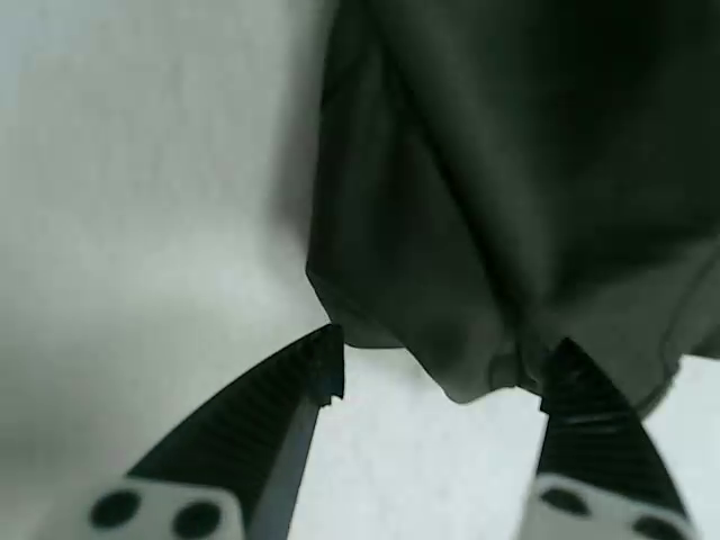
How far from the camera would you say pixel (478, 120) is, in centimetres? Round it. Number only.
16
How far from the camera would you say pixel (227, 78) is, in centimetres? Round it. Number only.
15
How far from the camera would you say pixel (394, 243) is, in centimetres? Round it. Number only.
16
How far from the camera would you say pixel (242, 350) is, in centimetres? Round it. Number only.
16
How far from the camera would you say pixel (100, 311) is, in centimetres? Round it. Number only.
16
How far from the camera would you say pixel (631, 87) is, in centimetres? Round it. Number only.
16
